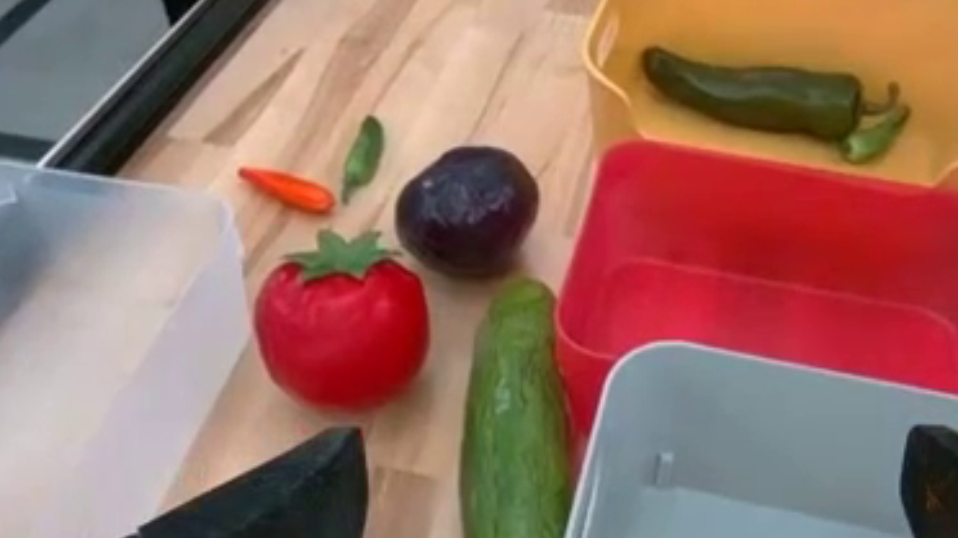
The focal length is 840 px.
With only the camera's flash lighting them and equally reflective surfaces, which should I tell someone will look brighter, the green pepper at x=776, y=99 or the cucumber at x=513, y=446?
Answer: The cucumber.
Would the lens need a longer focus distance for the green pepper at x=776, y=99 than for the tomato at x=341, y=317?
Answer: Yes.
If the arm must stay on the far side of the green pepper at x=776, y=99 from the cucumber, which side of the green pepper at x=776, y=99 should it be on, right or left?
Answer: Right.
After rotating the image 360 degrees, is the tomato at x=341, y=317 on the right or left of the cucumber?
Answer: Left.
